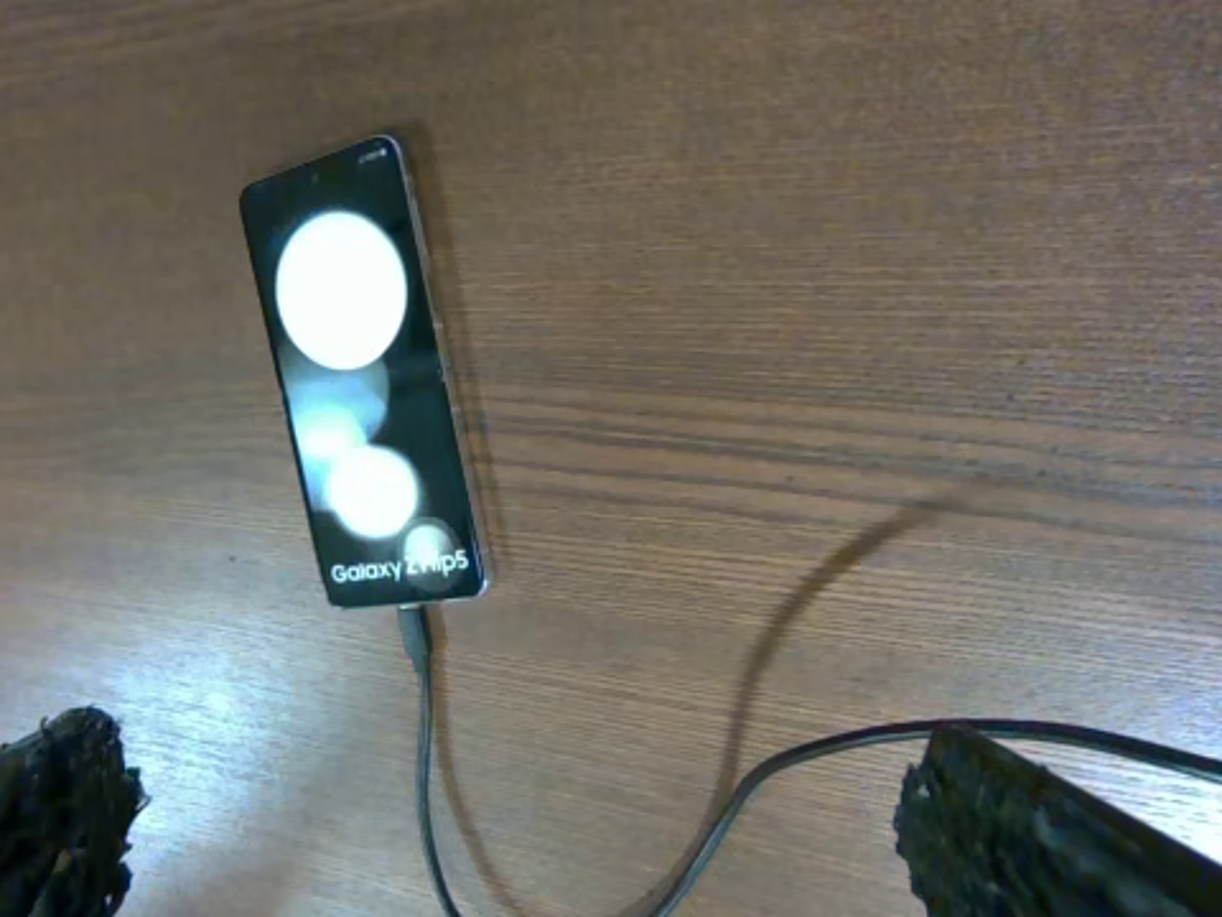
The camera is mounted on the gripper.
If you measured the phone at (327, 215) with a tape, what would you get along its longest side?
Around 6.5 inches long.

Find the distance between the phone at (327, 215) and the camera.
The camera is 11.7 inches from the phone at (327, 215).

